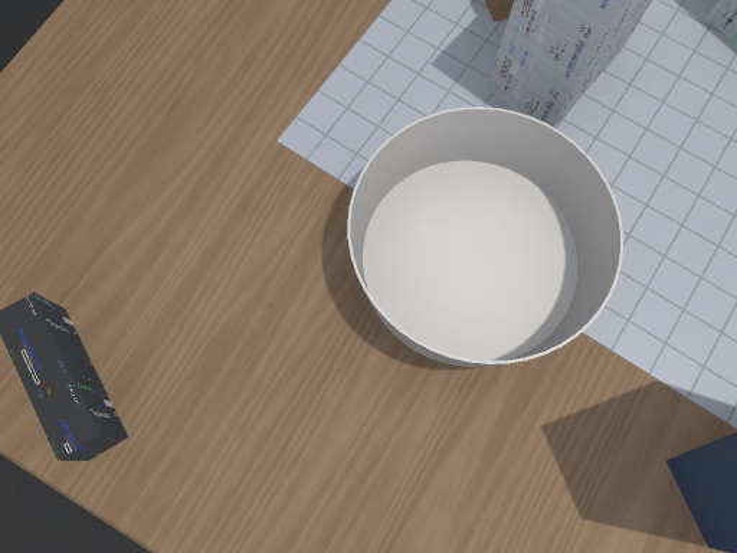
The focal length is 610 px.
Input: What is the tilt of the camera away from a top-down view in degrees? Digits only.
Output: 17
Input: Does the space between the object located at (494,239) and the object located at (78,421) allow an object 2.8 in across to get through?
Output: yes
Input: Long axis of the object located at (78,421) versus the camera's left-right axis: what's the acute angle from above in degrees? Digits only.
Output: 58
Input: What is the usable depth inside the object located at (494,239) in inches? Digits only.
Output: 1.8
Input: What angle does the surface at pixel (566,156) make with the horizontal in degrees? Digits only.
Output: 83
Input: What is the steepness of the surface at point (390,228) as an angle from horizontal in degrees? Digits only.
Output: 0
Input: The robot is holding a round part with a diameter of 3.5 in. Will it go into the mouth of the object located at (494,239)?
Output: yes
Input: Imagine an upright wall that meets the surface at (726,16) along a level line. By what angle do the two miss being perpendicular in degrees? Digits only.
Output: 90
